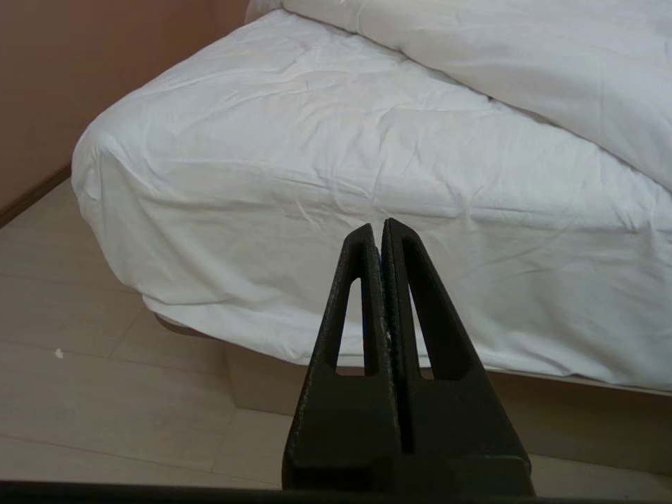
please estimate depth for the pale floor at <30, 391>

Its depth is about 0.891 m.

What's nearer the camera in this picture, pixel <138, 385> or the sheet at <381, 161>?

Should be the sheet at <381, 161>.

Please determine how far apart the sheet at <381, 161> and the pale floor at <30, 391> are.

About 0.841 m apart.

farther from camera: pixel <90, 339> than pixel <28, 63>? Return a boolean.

false

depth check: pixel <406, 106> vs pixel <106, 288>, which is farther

Probably pixel <106, 288>.

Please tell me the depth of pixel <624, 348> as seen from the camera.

It's roughly 0.524 m from the lens.

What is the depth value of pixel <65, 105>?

Maybe 1.525 m.

